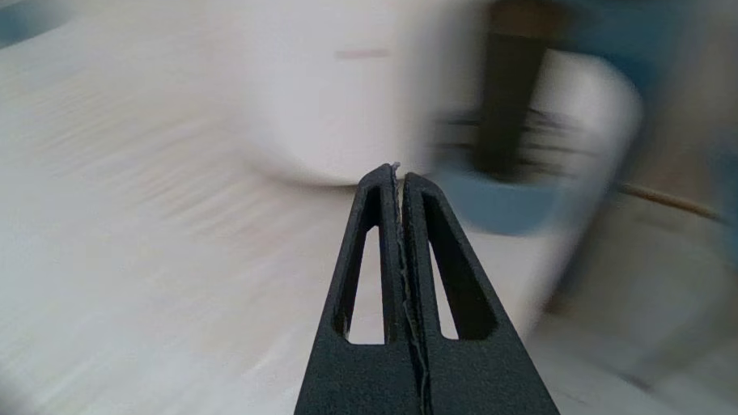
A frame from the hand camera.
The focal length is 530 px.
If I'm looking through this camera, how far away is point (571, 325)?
Depth: 1204 mm.

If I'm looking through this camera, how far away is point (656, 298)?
Depth: 1240 mm.

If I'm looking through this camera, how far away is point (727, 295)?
Depth: 1228 mm.

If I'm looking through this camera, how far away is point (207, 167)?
Depth: 528 mm.

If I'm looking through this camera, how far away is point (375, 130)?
Depth: 448 mm.

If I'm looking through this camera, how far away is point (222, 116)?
Depth: 596 mm.

